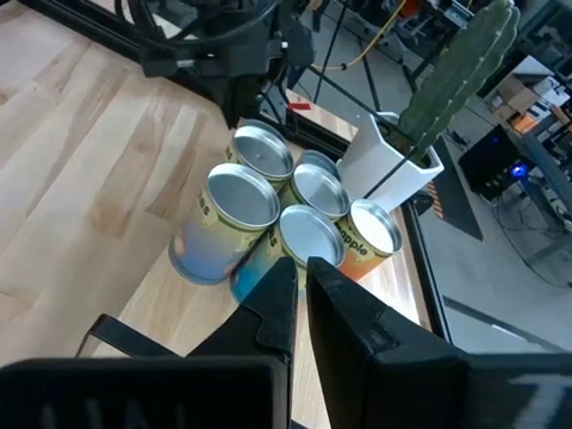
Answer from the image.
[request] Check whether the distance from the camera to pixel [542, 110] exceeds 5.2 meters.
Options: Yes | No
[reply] No
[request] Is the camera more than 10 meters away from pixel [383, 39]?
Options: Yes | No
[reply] No
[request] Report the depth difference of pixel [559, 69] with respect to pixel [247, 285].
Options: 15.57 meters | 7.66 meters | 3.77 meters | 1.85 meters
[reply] 3.77 meters
